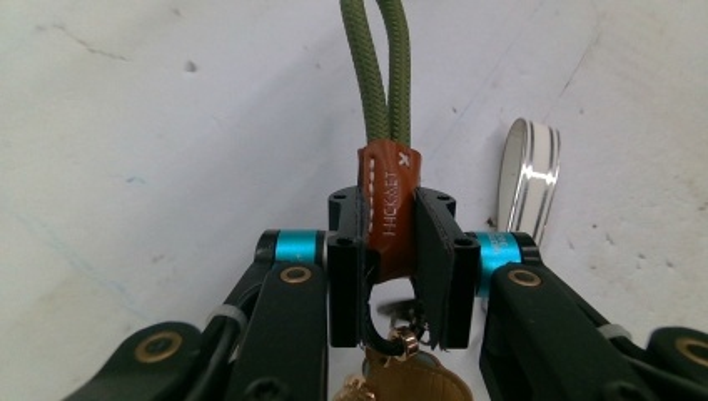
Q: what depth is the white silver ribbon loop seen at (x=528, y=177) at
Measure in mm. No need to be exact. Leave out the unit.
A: 150
